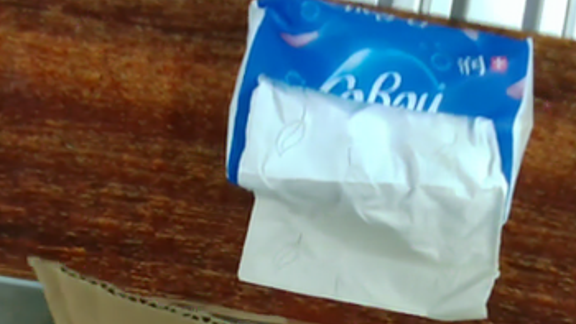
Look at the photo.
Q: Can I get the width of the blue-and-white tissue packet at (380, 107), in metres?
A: 0.140m
